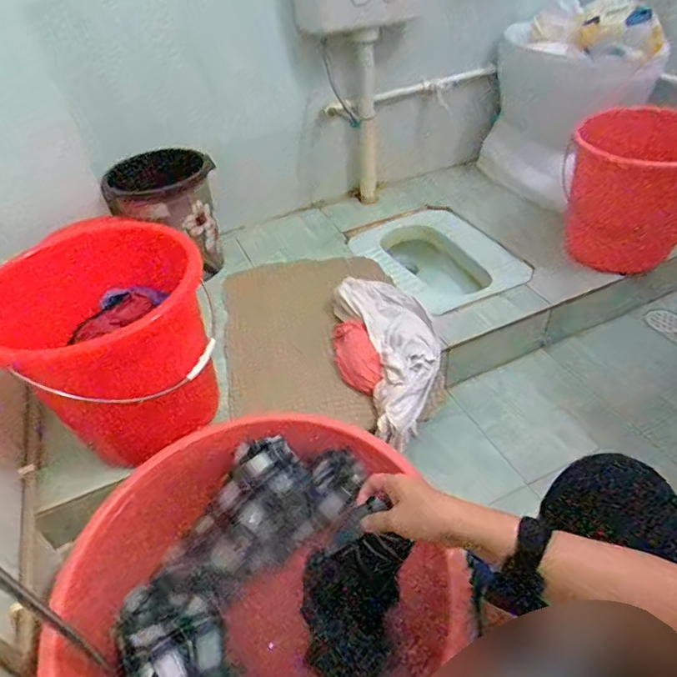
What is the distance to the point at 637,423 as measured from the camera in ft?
3.682

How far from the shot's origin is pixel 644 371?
1197mm

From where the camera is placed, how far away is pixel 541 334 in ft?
4.033

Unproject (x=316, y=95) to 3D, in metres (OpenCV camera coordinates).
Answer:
(-0.065, -0.718, 1.455)

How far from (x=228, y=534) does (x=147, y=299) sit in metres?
0.452

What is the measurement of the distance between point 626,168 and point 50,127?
1321mm

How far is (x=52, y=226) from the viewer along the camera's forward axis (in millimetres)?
1271

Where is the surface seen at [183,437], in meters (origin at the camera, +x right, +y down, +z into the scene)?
(-0.284, 0.182, 0.906)

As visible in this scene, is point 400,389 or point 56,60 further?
point 56,60

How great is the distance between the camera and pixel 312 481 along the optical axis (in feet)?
2.733

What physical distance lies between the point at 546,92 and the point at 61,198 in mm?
1339

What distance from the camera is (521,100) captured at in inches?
58.69

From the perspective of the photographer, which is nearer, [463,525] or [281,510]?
[463,525]

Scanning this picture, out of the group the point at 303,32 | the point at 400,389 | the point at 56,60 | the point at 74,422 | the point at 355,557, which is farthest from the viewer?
the point at 303,32

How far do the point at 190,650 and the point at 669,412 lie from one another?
1.039 m

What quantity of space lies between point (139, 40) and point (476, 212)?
1157 mm

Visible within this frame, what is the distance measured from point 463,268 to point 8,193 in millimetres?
1184

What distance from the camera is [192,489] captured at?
2.781 ft

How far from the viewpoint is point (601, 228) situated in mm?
1280

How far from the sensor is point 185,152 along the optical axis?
46.40 inches

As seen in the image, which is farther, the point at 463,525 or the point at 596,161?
the point at 596,161

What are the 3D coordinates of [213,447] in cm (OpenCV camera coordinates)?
(-22.3, 19.5, 88.1)

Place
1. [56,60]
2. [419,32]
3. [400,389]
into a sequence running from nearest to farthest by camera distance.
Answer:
[400,389], [56,60], [419,32]
